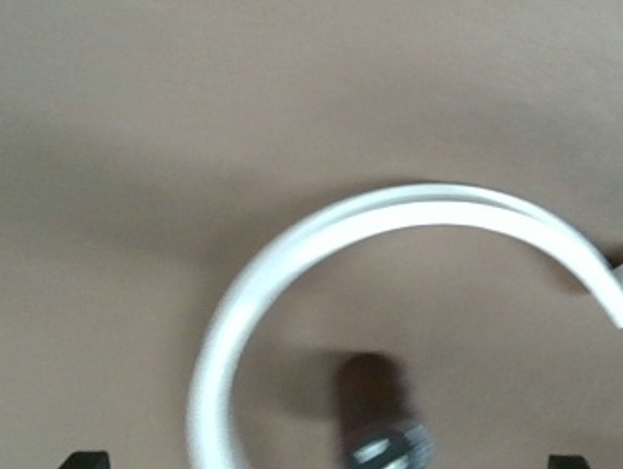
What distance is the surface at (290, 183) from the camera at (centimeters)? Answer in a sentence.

The z-distance from the camera to the surface at (290, 183) is 25.0 cm.

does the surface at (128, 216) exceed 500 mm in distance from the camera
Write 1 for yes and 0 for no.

0

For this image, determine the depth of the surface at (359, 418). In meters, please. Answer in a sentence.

The camera sees the surface at (359, 418) at a depth of 0.233 m.

